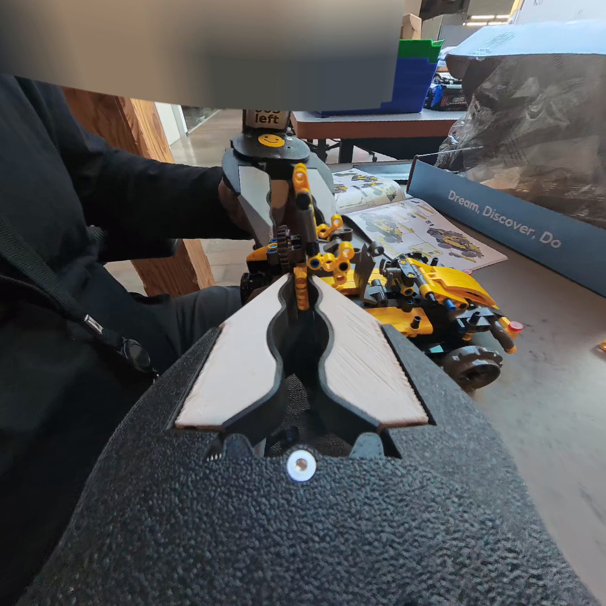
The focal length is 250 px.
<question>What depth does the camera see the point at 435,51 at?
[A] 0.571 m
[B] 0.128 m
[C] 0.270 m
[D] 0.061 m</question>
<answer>A</answer>
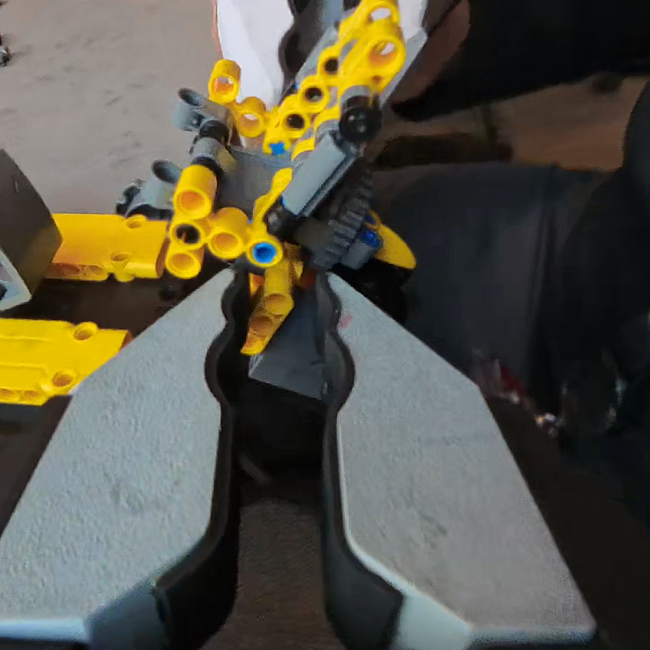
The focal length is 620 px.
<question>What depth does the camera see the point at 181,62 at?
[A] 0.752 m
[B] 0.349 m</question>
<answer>B</answer>
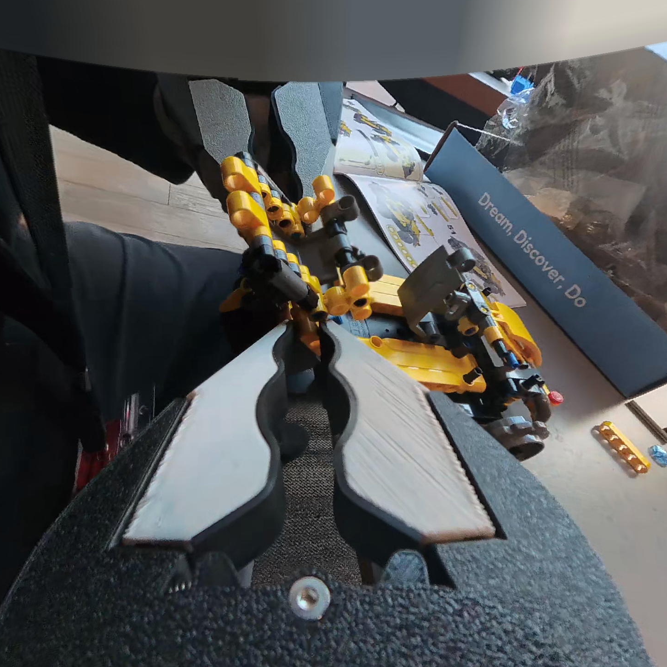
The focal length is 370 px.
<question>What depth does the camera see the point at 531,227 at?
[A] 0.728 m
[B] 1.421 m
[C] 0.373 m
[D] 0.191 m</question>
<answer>C</answer>
